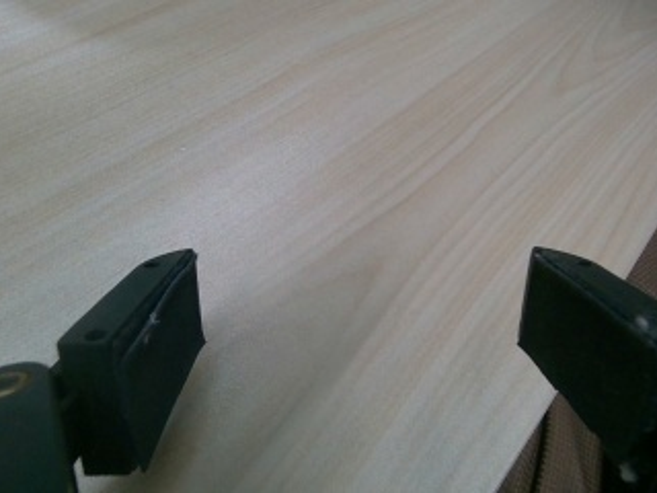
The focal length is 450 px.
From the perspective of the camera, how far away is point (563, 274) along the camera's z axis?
0.086 meters

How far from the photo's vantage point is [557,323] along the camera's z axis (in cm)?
8.7

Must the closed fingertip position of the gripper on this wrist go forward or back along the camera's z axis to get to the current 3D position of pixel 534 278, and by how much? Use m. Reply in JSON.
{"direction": "back", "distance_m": 0.020}

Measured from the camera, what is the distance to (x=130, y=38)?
0.500 ft

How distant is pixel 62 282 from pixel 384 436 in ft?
0.323

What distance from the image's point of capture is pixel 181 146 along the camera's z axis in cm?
14.2

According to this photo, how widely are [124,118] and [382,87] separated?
98 millimetres

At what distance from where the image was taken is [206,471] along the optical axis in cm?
11.0

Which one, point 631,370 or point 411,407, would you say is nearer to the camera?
point 631,370

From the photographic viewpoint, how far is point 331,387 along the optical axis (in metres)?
0.128

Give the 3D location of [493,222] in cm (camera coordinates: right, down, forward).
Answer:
(6.2, -0.9, 16.9)

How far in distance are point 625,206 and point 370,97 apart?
121 millimetres

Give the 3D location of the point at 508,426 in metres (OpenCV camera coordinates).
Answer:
(0.056, 0.056, 0.140)

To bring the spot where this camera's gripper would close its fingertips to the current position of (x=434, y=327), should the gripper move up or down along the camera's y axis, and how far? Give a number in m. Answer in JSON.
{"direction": "down", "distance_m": 0.019}

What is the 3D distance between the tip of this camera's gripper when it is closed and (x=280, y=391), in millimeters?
40

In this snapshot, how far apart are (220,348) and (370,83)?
0.386 feet

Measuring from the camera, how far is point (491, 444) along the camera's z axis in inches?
5.34

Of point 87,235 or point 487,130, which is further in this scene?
point 487,130

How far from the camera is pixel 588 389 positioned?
8.0cm

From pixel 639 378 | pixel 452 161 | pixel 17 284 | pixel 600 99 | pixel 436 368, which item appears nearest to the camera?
pixel 639 378

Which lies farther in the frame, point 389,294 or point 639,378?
point 389,294

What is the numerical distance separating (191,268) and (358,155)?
0.090 meters

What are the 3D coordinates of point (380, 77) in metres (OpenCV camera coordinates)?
(0.021, -0.069, 0.180)

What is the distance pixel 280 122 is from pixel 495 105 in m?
0.099

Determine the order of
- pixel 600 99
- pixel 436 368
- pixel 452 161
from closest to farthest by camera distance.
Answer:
1. pixel 436 368
2. pixel 452 161
3. pixel 600 99

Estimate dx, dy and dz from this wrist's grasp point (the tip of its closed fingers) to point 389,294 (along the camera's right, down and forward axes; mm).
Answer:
(12, 8, 31)

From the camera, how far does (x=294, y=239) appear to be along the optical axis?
14.2cm
